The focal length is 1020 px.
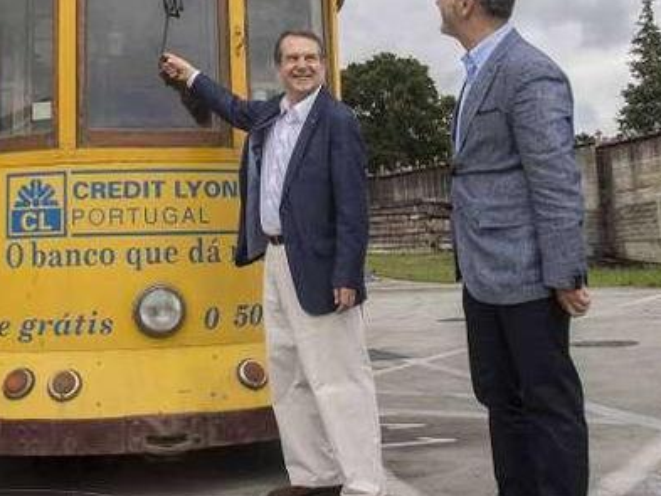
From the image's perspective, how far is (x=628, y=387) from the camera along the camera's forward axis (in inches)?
305

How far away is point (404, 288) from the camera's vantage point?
2412 cm

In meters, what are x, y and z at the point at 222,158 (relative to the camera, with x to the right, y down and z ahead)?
(-0.50, -0.42, 4.73)

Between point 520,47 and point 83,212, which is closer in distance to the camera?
point 520,47

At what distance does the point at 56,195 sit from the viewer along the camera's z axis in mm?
4510

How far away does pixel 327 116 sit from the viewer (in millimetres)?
4307

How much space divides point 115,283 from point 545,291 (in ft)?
6.56

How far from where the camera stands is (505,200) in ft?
11.4

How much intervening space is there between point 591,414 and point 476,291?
3.42m

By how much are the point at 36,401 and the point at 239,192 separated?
50.2 inches

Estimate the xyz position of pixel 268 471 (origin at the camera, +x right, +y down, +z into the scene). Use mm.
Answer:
(-317, 1127, 5215)

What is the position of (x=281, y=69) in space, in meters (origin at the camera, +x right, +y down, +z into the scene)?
(-0.21, -0.77, 4.36)

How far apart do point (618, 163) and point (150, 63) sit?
24714 mm

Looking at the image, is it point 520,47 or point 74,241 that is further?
point 74,241

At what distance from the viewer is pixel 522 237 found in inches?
135

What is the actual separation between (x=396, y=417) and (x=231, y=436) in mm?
2659

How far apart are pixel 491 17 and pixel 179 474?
2848mm

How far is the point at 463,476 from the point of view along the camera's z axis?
4987 mm

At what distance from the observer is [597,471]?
495 cm

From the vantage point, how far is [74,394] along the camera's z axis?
4.37 meters

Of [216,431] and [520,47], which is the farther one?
[216,431]
